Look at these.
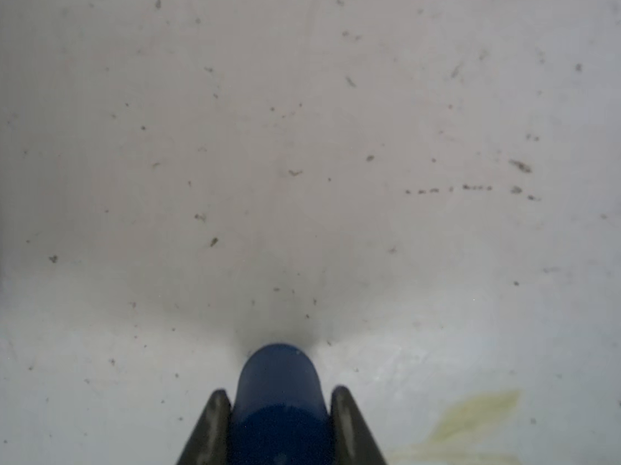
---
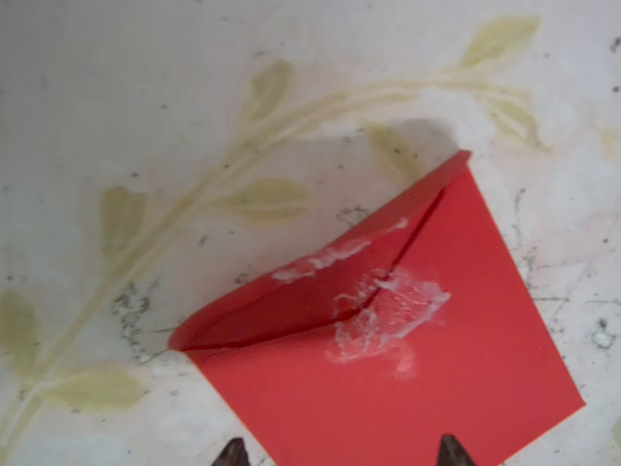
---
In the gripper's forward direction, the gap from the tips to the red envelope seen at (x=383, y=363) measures 4.0cm.
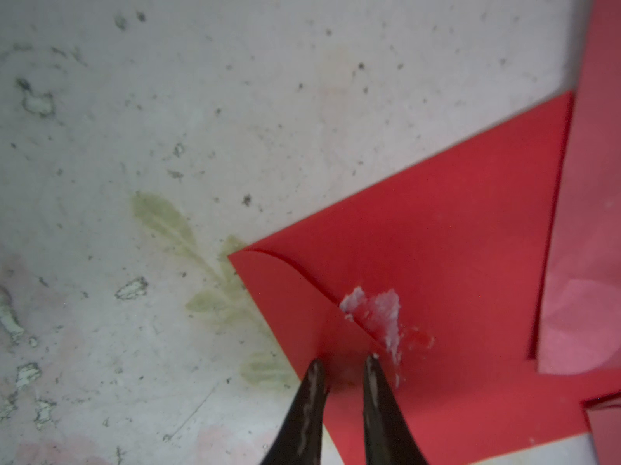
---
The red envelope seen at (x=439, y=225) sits 7.6cm from the camera.
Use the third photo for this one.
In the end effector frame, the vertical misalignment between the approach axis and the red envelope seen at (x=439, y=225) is 5.4cm up.
